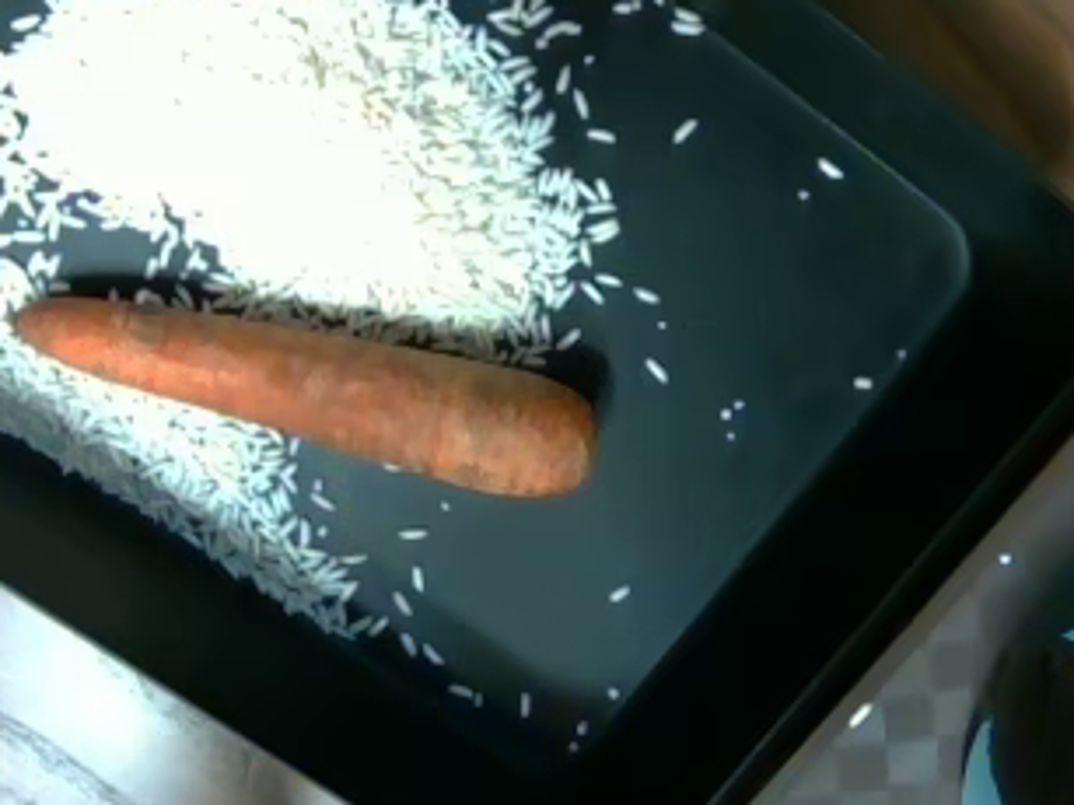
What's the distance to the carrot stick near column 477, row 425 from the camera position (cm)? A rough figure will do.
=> 24 centimeters
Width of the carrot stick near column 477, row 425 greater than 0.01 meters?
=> yep
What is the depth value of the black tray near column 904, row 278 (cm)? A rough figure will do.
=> 26 centimeters
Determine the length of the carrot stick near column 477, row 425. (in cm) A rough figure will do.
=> 13 centimeters
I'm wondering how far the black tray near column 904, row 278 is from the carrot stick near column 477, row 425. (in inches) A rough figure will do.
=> 4 inches
